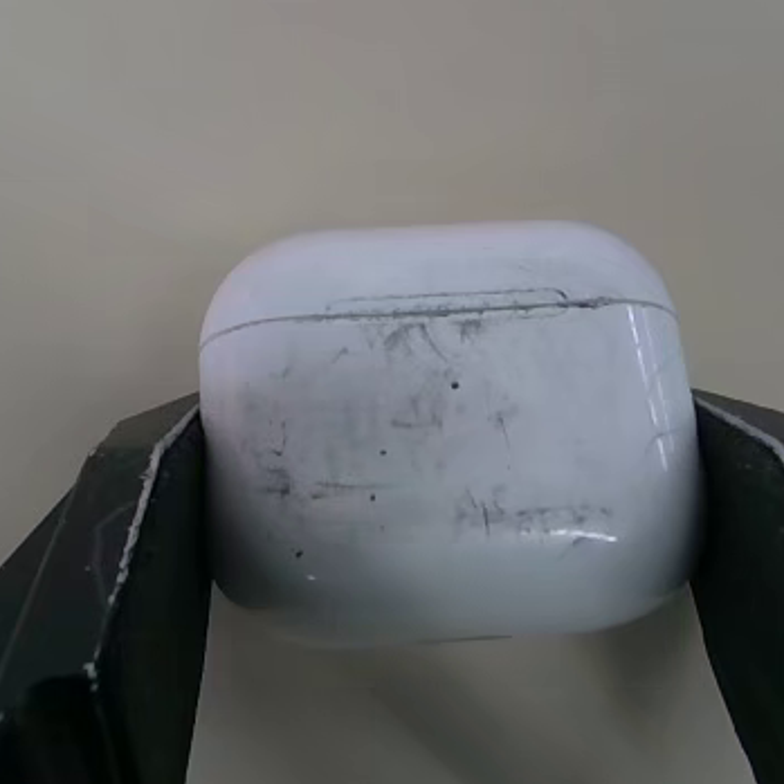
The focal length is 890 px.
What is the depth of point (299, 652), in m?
0.088
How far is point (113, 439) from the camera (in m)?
0.080
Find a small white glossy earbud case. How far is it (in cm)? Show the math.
Location: (448, 409)
Opposite edges: (208, 446), (692, 417)
Span in the image = √((692 - 208)² + (446 - 417)²) = 485 px
True span ≈ 4.5 cm
Distance = focal length · true span / span in the image = 890 · 4.5 / 485 = 8.3 cm
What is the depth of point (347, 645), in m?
0.085
